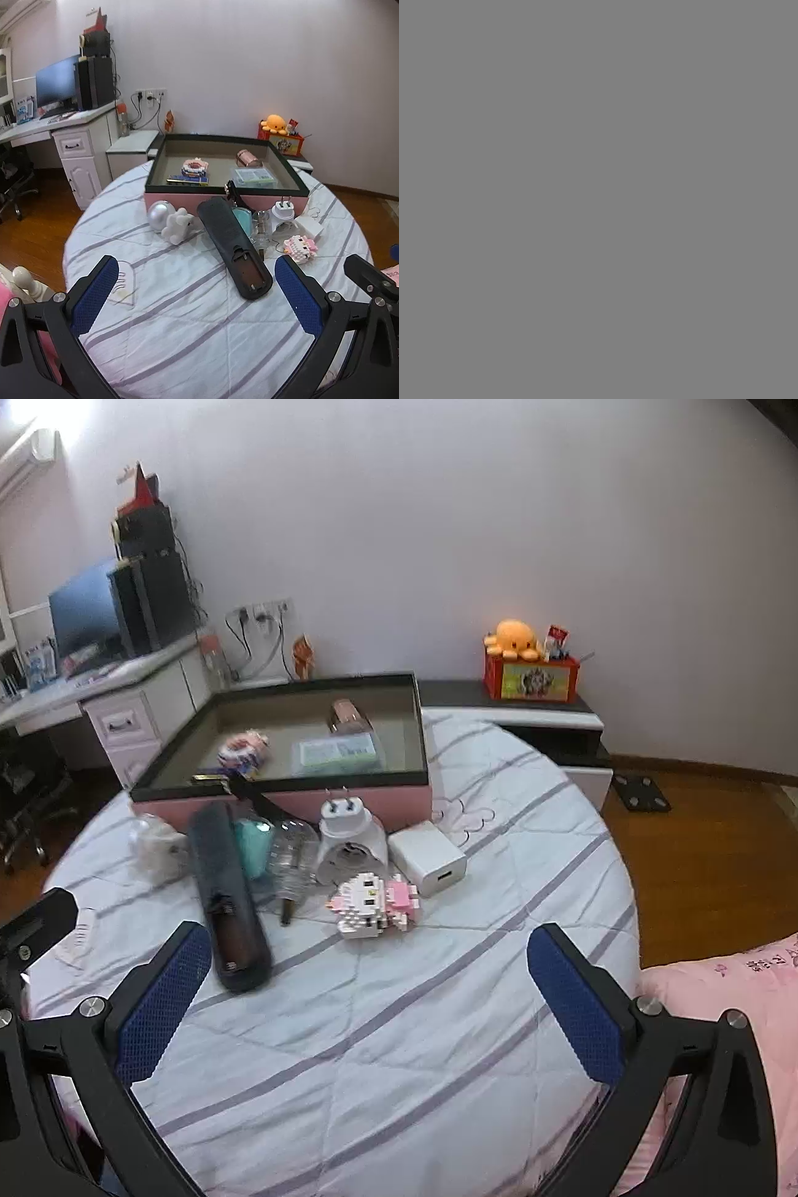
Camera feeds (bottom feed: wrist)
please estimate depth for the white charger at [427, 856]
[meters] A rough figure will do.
0.27 meters

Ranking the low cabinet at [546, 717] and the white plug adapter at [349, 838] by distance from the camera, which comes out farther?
the low cabinet

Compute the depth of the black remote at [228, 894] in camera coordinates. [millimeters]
230 millimeters

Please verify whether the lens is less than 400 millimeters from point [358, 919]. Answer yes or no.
yes

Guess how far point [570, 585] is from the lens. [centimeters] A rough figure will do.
121 centimeters

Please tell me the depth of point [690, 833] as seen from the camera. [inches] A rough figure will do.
50 inches

